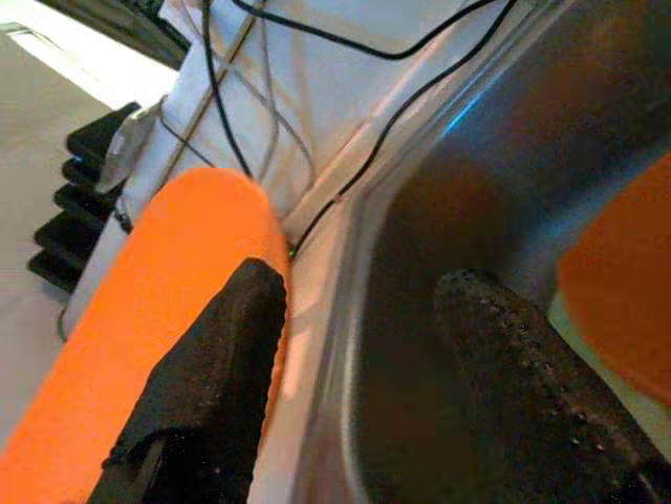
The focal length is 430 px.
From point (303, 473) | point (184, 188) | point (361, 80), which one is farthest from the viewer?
point (361, 80)

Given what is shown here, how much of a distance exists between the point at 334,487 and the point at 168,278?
14.5cm

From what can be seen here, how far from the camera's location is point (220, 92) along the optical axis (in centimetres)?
47.0

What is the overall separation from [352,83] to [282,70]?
77 mm

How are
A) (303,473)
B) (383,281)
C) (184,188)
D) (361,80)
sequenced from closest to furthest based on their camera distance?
1. (303,473)
2. (184,188)
3. (383,281)
4. (361,80)

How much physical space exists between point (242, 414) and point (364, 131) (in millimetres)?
455

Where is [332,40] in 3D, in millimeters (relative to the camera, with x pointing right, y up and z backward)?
(-2, 184, -369)

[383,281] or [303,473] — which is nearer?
[303,473]

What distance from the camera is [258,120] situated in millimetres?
489

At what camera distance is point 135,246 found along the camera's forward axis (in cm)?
28.6

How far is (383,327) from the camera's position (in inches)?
12.12

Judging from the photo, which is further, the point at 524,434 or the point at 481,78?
the point at 481,78

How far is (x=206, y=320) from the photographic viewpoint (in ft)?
0.250

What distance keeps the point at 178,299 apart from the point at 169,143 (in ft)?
1.137

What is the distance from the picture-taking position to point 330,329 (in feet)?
1.072

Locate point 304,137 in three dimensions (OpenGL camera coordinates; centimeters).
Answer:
(-3.7, 13.4, -50.5)

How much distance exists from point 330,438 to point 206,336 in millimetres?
186

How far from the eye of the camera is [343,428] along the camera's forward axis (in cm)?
23.1

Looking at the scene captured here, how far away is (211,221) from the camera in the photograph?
0.241 meters

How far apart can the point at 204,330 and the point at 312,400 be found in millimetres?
221

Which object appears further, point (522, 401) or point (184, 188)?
point (184, 188)

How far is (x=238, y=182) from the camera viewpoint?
23.7cm

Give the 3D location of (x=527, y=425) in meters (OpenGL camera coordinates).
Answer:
(0.031, -0.028, -0.066)
